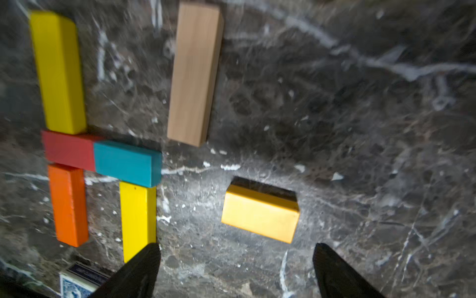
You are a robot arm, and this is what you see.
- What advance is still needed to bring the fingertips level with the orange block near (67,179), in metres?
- 0.078m
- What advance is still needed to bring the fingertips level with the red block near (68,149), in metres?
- 0.082m
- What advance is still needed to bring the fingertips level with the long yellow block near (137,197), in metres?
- 0.061m
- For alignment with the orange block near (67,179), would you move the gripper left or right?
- Left
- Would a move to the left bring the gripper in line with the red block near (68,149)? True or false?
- True
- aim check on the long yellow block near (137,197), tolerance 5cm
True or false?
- False
